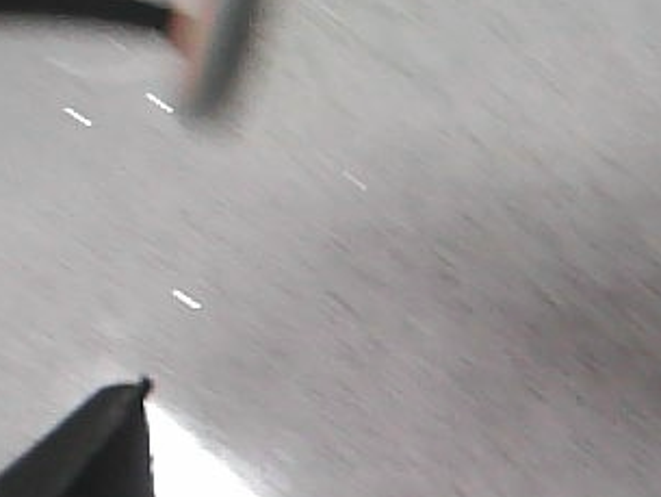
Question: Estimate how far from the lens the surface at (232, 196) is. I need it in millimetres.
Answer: 621

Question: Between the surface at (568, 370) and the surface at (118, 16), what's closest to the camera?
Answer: surface at (118, 16)

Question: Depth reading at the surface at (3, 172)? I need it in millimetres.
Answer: 811

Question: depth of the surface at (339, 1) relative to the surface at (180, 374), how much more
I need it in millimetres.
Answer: 121

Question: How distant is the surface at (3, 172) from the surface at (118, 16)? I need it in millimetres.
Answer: 581

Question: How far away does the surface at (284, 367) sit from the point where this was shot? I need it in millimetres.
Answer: 512

